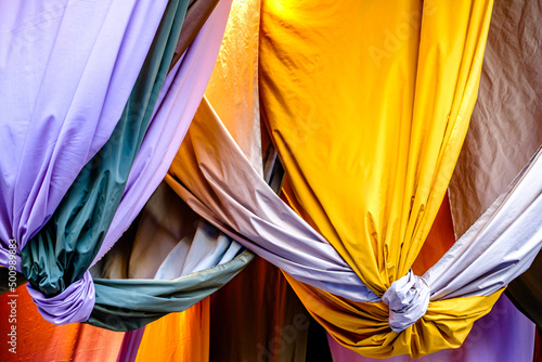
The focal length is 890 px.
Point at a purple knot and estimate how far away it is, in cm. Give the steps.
Pixel: (67, 301)
Edges: (38, 309), (93, 296)
Span in the image = √((93 − 38)² + (309 − 296)²) = 57 px
Physical span ≈ 11.8 cm
Distance from the camera = focal length × physical span / span in the image = 890 × 11.8 / 57 = 184.2 cm
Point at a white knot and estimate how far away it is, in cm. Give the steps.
Pixel: (407, 300)
Edges: (395, 331), (416, 275)
Span in the image = √((416 − 395)² + (331 − 275)²) = 60 px
Physical span ≈ 14.3 cm
Distance from the camera = focal length × physical span / span in the image = 890 × 14.3 / 60 = 212.1 cm
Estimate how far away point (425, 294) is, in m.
2.168
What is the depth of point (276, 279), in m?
2.547
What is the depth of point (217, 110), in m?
2.189
